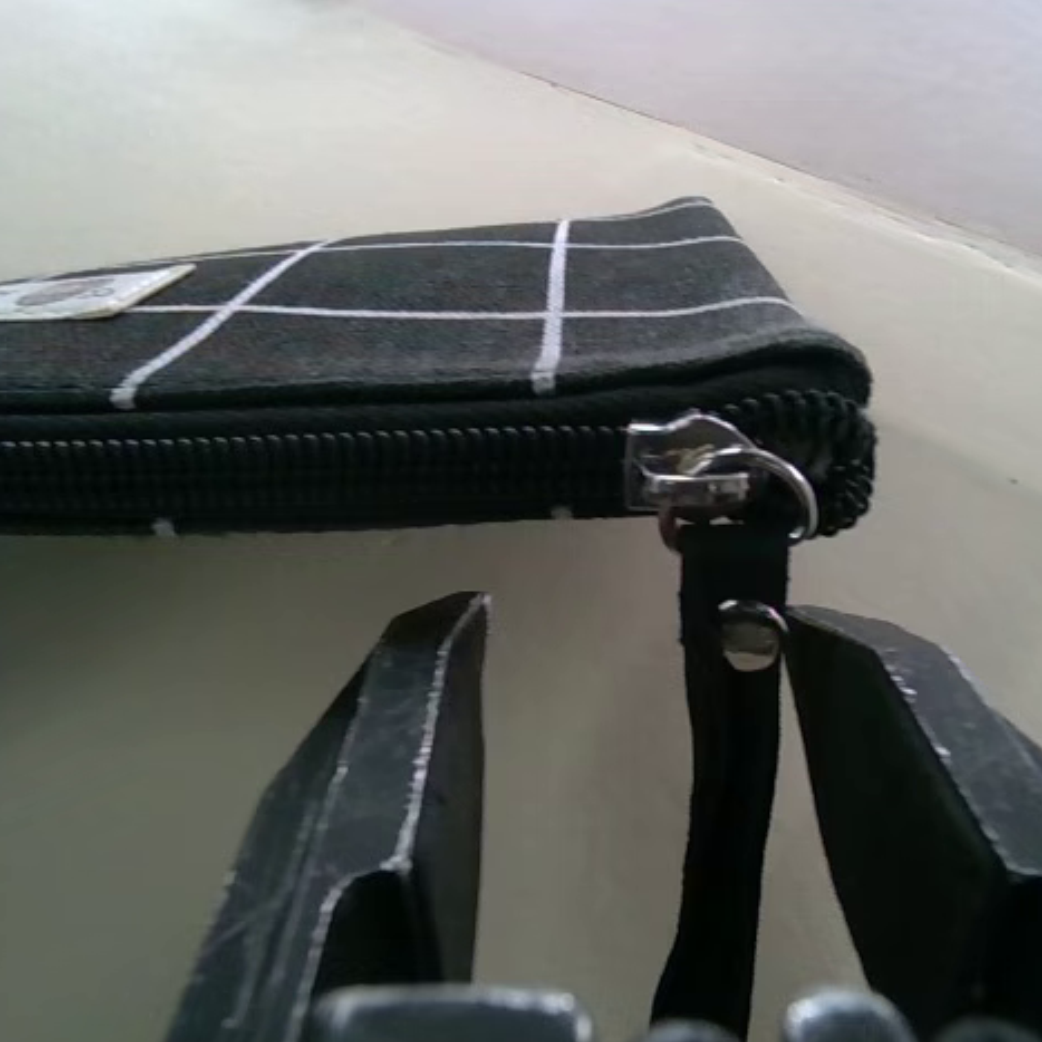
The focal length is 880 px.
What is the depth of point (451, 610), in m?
0.09
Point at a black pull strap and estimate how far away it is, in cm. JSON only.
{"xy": [728, 561], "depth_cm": 9.0}
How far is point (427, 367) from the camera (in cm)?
9.8
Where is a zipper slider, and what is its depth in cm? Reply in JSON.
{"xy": [690, 467], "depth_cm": 8.7}
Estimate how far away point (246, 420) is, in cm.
8.9
